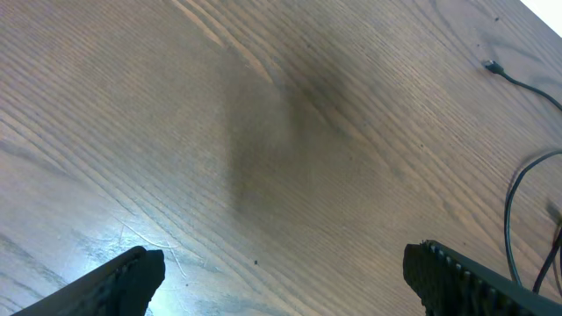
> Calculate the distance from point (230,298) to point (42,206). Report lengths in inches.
7.0 inches
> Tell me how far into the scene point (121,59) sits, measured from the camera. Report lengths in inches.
10.4 inches
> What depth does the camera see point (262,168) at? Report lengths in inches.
11.2 inches
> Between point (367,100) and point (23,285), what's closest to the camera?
Point (23,285)
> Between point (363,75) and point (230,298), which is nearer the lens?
Point (230,298)
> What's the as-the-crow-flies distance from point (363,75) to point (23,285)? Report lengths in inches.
14.7 inches
